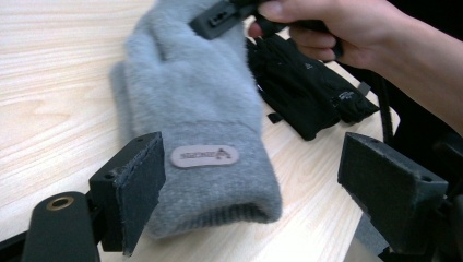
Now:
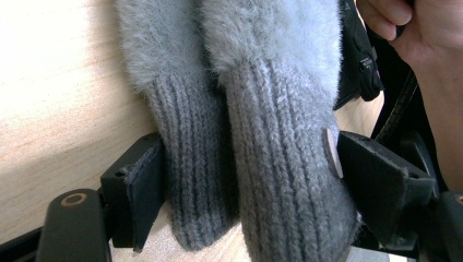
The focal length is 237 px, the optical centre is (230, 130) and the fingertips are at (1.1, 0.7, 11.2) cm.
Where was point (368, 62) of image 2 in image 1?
[348, 94]
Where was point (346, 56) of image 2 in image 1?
[314, 96]
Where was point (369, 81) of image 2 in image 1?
[353, 107]
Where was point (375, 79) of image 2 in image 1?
[361, 103]
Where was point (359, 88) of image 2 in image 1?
[338, 115]
